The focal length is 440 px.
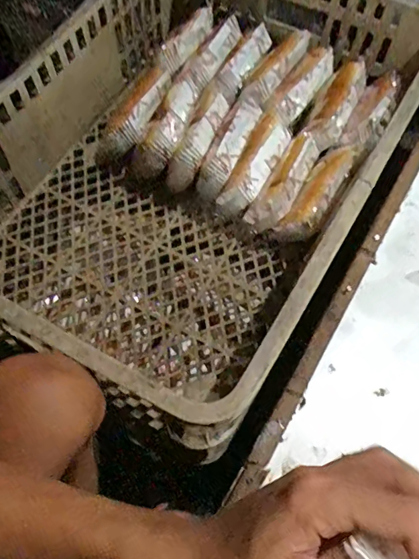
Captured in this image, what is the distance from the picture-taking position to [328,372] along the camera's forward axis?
0.489m

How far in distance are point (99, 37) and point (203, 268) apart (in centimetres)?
33.6

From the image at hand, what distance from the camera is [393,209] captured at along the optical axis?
0.620 meters

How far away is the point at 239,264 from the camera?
0.588m

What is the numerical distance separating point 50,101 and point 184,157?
18.4 cm

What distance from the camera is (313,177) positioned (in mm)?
608

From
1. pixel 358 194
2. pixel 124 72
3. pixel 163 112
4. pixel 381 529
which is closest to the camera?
pixel 381 529

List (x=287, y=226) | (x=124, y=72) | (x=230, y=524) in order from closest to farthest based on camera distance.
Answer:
1. (x=230, y=524)
2. (x=287, y=226)
3. (x=124, y=72)

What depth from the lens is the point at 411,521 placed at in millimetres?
168

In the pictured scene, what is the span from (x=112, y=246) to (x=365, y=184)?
1.026 feet

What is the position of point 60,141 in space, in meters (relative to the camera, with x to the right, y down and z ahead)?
(-0.215, -0.188, 0.672)

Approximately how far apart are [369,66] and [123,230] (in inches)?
16.66

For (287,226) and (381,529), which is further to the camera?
(287,226)

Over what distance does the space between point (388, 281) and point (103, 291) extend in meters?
0.352

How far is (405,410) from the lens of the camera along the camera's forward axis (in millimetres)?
473

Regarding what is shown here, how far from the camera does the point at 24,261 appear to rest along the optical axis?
22.98 inches

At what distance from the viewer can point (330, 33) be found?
734mm

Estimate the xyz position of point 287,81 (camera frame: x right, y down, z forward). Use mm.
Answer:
(106, -264, 700)

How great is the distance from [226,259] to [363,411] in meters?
0.256

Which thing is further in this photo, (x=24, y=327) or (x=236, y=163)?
(x=236, y=163)

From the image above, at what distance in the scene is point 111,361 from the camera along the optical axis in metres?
0.363

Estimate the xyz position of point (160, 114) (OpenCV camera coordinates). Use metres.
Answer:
(-0.068, -0.210, 0.646)

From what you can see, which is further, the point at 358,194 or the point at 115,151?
the point at 115,151
